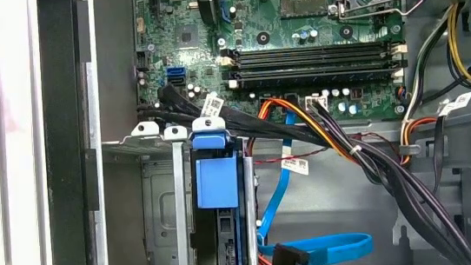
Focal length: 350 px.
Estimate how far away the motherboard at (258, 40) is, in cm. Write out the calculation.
Actual span: about 24.7 cm
Opposite edges: (135, 40), (402, 40)
Span in the image = 402 - 135 = 267 px
Distance from the camera = focal length * actual span / span in the image = 350 * 24.7 / 267 = 32.4 cm
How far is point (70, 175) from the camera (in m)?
0.17
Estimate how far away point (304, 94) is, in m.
0.31
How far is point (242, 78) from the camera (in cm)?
31.5
